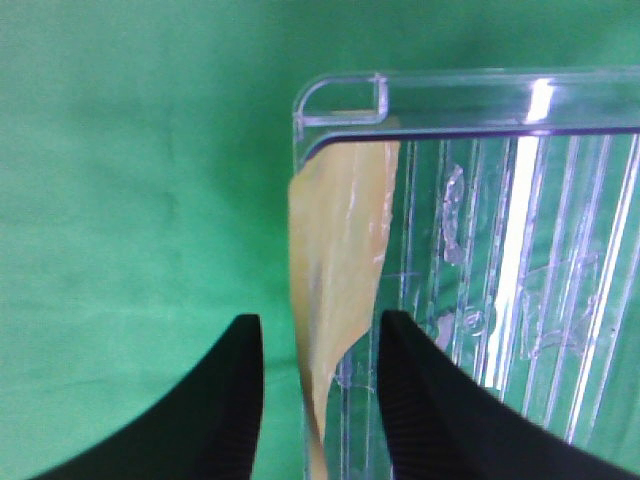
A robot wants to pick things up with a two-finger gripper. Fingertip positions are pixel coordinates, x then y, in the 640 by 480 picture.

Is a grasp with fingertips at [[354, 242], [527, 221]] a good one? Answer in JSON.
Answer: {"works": false, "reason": "misses"}

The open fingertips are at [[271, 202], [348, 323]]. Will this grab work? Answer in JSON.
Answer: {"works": false, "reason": "slips"}

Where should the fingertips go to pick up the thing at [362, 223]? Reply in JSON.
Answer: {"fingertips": [[237, 260], [383, 258]]}

